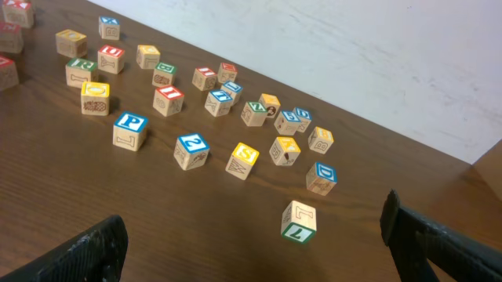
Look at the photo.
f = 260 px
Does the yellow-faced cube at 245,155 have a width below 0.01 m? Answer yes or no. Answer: No.
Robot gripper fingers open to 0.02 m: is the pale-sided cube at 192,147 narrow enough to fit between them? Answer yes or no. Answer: No.
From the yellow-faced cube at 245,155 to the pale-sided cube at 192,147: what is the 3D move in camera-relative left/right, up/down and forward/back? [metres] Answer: left: 0.061; up: 0.010; back: 0.023
